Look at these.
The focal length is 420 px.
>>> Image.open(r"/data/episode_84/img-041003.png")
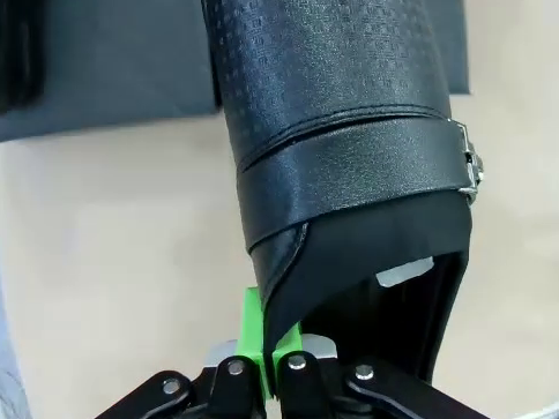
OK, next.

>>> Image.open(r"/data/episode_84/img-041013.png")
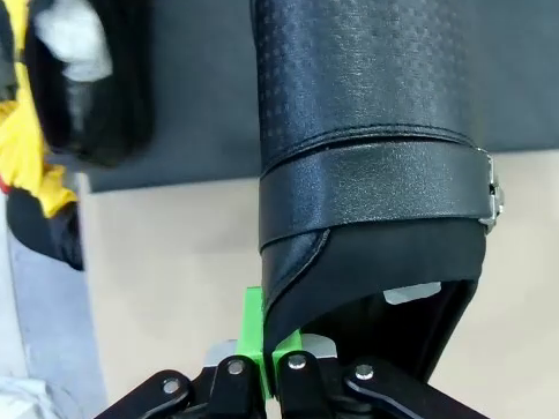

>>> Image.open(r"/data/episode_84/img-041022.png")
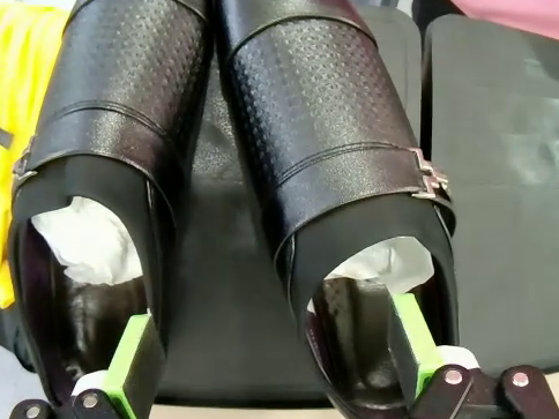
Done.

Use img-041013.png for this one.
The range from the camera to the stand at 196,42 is 29.8 cm.
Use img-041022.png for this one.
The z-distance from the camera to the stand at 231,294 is 24.5 cm.
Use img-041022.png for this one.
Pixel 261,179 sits 17.5 cm from the camera.
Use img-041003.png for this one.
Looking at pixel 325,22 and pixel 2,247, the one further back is pixel 2,247.
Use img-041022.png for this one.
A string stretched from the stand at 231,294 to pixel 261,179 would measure 9.7 cm.
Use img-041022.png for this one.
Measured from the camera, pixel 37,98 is 51.9 cm away.
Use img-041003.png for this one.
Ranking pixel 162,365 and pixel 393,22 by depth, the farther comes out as pixel 162,365.
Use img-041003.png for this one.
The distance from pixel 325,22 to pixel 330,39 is 0.6 cm.
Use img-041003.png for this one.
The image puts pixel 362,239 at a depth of 10.4 cm.
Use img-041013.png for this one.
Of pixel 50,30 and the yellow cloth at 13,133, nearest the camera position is pixel 50,30.
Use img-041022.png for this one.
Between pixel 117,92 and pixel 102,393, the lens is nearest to pixel 102,393.
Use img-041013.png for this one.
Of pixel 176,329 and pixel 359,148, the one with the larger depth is pixel 176,329.
